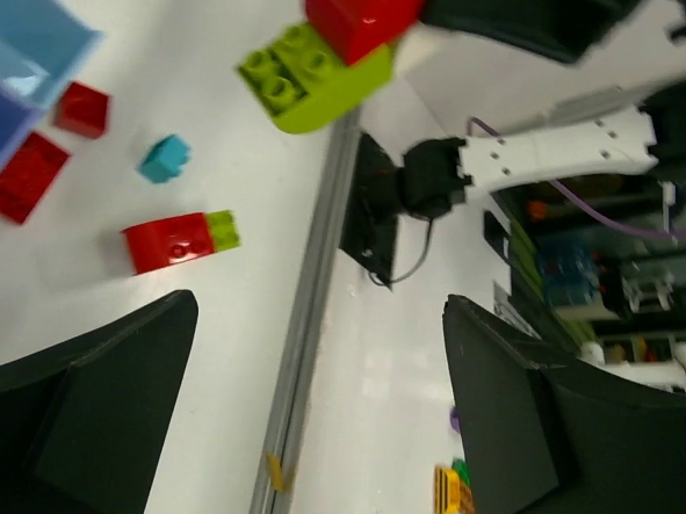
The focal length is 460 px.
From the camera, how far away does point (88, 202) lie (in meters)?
0.337

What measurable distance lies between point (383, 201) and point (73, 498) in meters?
0.534

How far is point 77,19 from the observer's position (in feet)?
0.918

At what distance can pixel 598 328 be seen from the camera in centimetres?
525.6

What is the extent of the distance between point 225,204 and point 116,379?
35.9cm

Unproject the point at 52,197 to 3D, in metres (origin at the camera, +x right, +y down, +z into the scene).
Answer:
(-0.207, -0.042, 0.317)

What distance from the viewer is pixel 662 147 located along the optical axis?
0.467 metres

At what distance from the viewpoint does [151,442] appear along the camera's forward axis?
116 mm

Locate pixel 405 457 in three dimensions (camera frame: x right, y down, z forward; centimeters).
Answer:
(8.3, 26.6, 60.5)

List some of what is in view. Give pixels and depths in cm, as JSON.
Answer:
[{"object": "metal rail", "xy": [291, 400], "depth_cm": 46.6}]

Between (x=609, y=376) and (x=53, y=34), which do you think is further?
(x=53, y=34)

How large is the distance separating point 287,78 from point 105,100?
9.66 inches

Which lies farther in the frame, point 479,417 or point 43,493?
point 479,417

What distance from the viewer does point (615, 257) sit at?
4.226 m

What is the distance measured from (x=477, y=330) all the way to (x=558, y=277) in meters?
4.489

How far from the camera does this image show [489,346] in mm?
104

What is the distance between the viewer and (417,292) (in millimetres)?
706

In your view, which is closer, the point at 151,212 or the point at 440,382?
the point at 151,212
